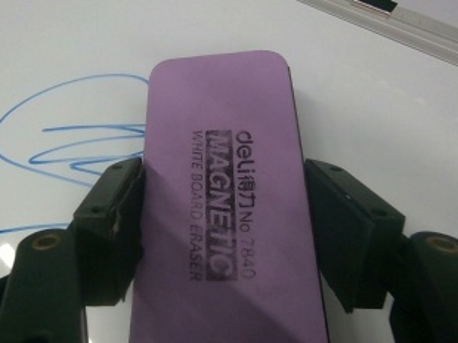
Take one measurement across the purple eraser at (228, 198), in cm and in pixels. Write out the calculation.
True span ≈ 4.2 cm
Edge pixels: (145, 198), (306, 198)
Span in the image = 306 − 145 = 161 px
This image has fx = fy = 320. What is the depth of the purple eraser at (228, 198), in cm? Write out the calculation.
Distance from the camera = focal length × true span ÷ span in the image = 320 × 4.2 ÷ 161 = 8.3 cm
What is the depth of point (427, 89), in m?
0.131
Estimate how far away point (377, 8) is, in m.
0.149
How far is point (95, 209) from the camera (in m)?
0.069
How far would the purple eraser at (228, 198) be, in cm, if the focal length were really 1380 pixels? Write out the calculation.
Distance from the camera = focal length × true span ÷ span in the image = 1380 × 4.2 ÷ 161 = 36.0 cm
